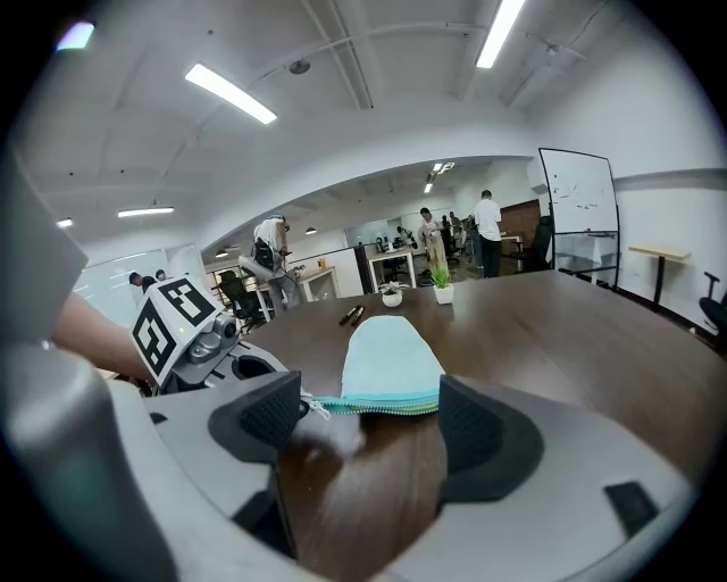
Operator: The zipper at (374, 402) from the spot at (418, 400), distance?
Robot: 0.05 m
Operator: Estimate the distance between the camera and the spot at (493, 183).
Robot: 3.38 m
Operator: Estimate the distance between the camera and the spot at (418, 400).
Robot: 0.18 m
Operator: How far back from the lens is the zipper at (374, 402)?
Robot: 0.19 m
